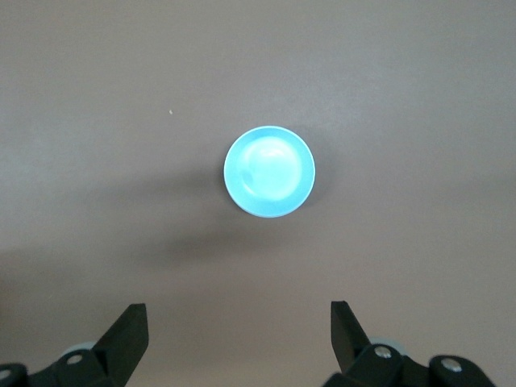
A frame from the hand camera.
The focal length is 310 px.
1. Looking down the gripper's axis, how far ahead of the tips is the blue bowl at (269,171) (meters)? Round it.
0.30
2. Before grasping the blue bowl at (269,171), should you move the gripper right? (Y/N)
Y.
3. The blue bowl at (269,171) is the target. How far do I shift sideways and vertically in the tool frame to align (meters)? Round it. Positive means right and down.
(0.03, -0.06)
